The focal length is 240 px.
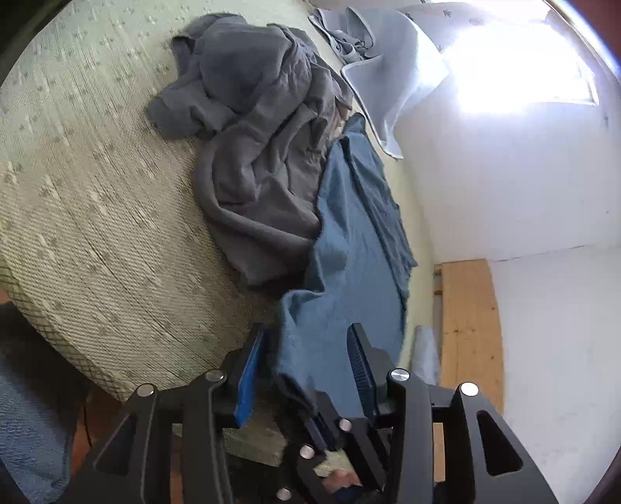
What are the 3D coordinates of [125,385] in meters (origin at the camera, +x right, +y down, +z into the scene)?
(-0.116, 0.075, 0.107)

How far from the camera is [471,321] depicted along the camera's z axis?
121.1 centimetres

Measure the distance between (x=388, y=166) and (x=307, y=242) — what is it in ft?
2.555

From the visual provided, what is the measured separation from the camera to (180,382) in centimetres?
14.2

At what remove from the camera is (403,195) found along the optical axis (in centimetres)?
96.6

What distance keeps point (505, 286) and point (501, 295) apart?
95 millimetres

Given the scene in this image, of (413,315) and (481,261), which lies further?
(481,261)

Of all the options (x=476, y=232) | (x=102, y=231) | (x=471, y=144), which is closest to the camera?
(x=102, y=231)

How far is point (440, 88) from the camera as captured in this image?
2.932 feet

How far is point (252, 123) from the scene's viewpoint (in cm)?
19.4

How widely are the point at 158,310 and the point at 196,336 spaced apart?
37 millimetres

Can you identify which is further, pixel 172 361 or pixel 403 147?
pixel 403 147

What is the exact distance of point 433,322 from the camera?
139.2cm

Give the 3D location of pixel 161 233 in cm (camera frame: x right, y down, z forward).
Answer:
(-10.3, -2.6, 14.6)

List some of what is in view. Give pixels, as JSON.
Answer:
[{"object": "pale patterned woven mattress", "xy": [89, 232]}, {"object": "spread blue cotton garment", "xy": [349, 248]}]

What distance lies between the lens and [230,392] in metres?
0.071

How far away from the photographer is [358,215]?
1.434 feet

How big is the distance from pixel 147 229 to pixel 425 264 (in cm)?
140.8
